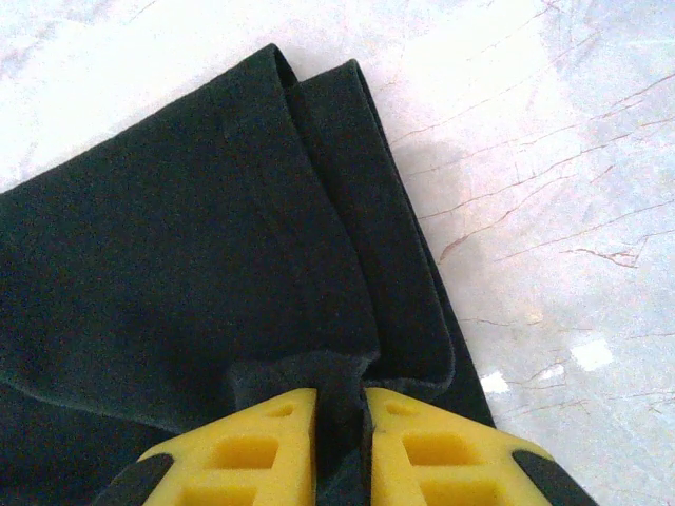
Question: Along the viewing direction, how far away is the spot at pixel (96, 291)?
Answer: 0.14 metres

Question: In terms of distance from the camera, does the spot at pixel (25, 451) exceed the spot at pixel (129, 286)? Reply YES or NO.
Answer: YES

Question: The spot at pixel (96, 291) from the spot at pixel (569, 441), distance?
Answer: 0.17 metres

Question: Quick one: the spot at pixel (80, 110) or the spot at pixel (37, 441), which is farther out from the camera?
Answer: the spot at pixel (37, 441)

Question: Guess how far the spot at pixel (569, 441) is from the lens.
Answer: 0.14 metres

